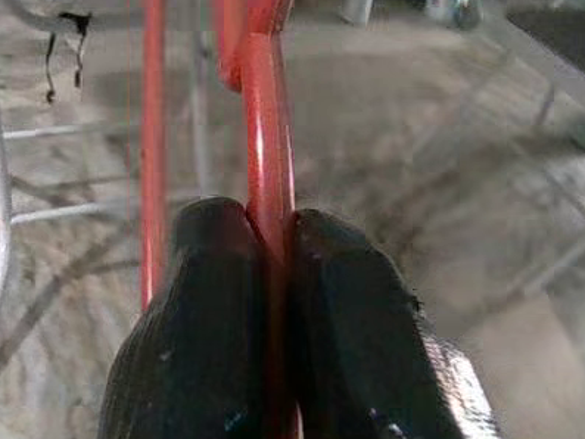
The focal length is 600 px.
**What depth does the camera see the point at (198, 177) at? No need to be exact.**
102 centimetres

**Please identify which of the point at (282, 95) and the point at (466, 379) is nearest the camera.**
the point at (466, 379)

**Find the depth of the point at (429, 258). No need to be exact.**
121 centimetres

**Let me know the depth of the point at (283, 164). No need to be exact.**
9 centimetres

